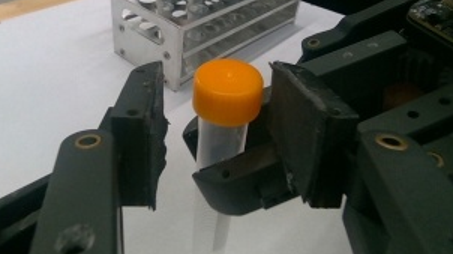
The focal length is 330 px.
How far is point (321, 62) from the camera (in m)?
0.127
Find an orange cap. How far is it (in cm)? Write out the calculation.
Location: (227, 80)
Edge pixels: (194, 92), (261, 92)
Apparent span = 261 - 194 = 67 px
Actual span ≈ 1.9 cm
Distance = focal length × actual span / apparent span = 330 × 1.9 / 67 = 9.4 cm
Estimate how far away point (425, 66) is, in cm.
11.8
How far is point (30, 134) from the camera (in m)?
0.271
